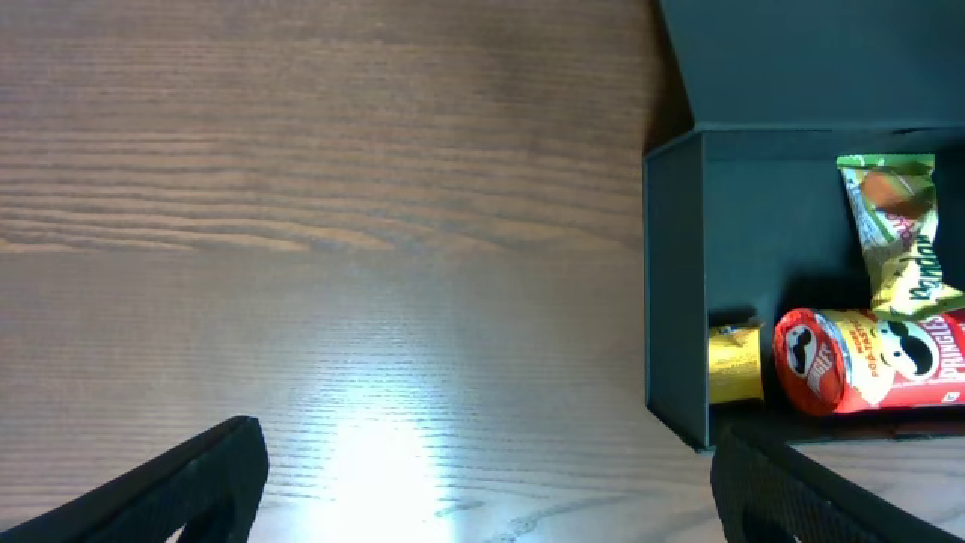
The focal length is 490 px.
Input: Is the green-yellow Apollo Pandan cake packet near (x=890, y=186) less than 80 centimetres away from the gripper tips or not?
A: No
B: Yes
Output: B: Yes
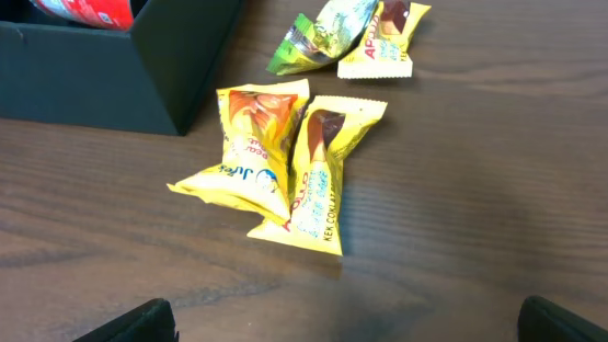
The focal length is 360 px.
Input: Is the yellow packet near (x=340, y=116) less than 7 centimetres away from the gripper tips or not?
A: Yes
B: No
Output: B: No
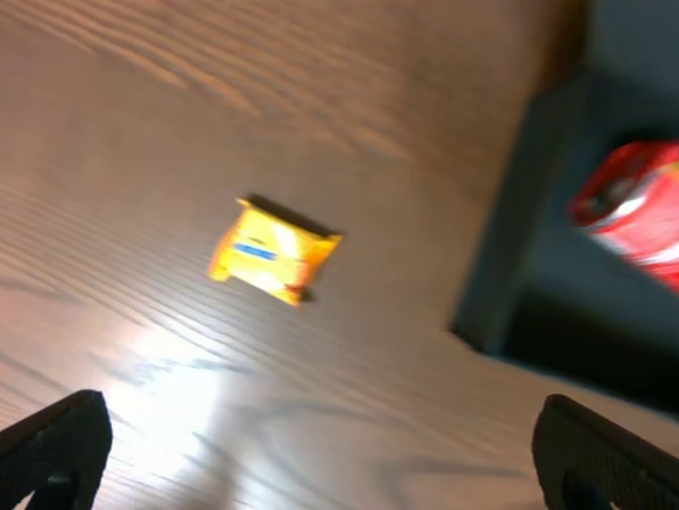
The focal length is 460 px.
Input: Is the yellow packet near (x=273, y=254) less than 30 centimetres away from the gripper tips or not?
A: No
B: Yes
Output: B: Yes
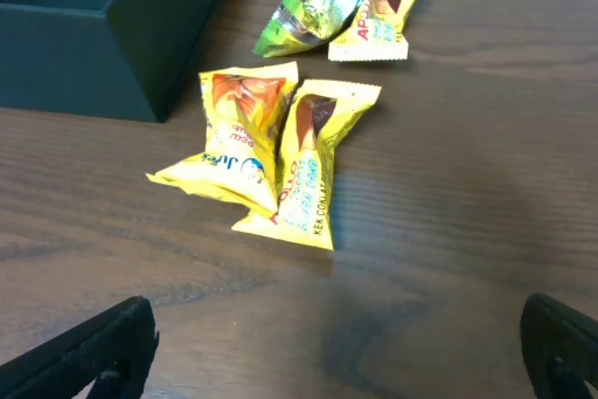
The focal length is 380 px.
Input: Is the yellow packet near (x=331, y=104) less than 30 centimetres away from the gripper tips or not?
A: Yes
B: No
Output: A: Yes
